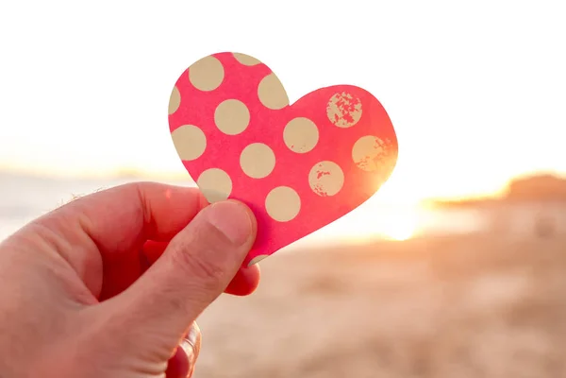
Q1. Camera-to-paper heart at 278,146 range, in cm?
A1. approx. 32.4 cm

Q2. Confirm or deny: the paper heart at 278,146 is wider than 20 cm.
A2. no

